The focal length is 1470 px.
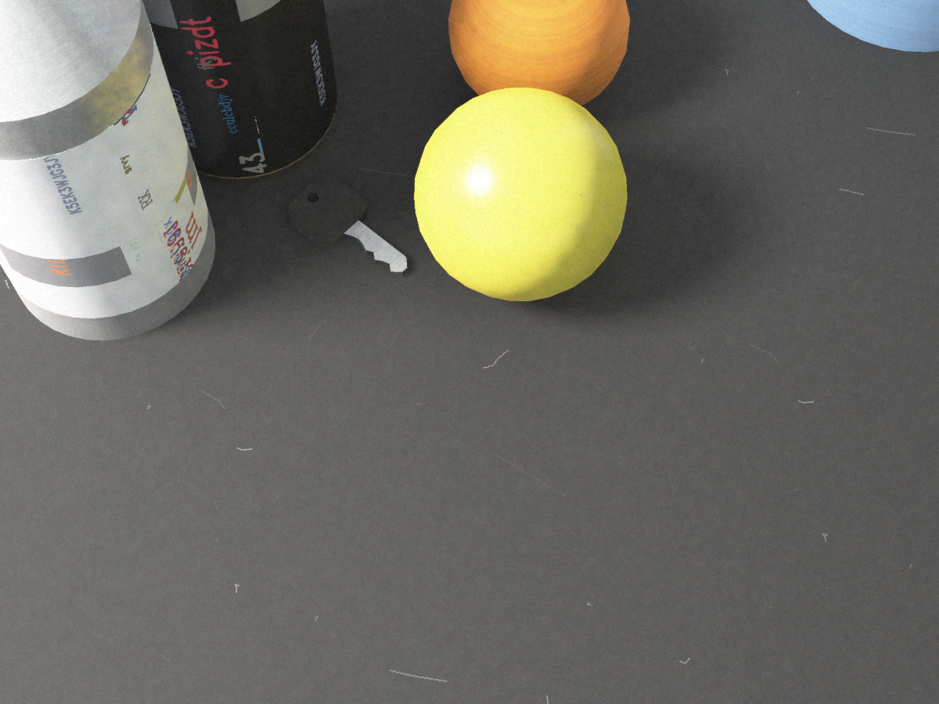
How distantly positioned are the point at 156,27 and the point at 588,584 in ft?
0.687

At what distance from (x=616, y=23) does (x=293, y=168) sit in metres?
0.121

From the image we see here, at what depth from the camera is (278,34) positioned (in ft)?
1.468

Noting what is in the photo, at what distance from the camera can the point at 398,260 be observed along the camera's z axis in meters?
0.486

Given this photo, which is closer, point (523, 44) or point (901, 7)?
point (523, 44)

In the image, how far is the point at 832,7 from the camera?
0.527 m

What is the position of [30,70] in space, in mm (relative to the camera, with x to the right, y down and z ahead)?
(-110, -71, 369)

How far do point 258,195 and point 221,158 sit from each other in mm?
20

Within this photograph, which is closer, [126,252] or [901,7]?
[126,252]

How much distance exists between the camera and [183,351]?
474 millimetres

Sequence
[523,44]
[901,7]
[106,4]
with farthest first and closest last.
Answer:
[901,7], [523,44], [106,4]

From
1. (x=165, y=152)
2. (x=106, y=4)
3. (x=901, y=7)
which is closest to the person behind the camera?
(x=106, y=4)

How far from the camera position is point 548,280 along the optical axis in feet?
1.457

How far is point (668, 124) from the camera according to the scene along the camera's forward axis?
513 mm

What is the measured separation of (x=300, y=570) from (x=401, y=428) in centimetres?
5.5

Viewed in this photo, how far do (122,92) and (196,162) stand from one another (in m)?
0.108

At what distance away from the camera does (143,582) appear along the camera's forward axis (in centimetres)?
43.8

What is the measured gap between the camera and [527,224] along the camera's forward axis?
1.409ft

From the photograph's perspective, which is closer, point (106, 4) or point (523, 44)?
point (106, 4)

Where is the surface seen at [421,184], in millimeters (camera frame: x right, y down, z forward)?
(-15, -51, 448)

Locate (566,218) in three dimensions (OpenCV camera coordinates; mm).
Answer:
(29, -39, 431)

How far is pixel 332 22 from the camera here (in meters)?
0.538

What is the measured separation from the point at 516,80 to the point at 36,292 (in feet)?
0.548
